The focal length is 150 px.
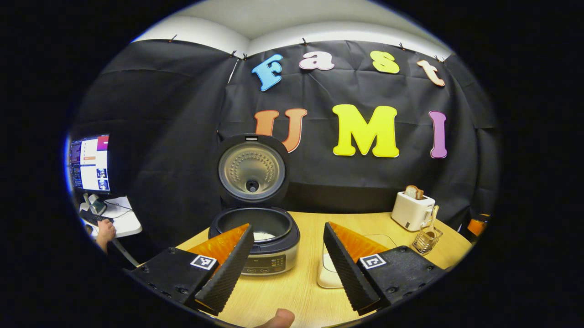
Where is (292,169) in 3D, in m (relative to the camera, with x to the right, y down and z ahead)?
(0.007, 0.018, 0.705)

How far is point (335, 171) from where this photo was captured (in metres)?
0.64

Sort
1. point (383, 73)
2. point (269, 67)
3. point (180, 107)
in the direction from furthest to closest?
point (269, 67) → point (180, 107) → point (383, 73)

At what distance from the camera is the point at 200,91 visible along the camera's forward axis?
684mm

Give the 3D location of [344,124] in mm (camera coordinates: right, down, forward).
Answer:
(247, -220, 610)

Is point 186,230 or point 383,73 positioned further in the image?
point 186,230

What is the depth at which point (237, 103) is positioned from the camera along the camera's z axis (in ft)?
2.65

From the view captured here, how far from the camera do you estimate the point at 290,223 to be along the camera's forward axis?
30.7 centimetres

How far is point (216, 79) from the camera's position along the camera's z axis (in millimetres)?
748

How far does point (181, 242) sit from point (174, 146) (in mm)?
709

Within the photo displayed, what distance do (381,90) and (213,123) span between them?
0.99 m

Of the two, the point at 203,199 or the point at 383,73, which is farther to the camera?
the point at 203,199

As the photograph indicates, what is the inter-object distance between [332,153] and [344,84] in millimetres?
424

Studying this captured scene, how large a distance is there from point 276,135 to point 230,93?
1.722 feet

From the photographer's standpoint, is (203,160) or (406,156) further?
(203,160)

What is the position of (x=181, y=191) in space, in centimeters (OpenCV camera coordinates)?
(-65.0, 17.0, 66.5)

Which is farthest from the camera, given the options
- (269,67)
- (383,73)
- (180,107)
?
(269,67)

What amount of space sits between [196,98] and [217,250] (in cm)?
98.4

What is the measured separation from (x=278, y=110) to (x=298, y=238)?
2.361 ft

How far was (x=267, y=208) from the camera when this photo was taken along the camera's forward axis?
15.43 inches

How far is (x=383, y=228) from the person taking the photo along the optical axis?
1.507ft

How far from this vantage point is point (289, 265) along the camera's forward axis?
0.787 feet

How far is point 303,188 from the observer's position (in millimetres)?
694
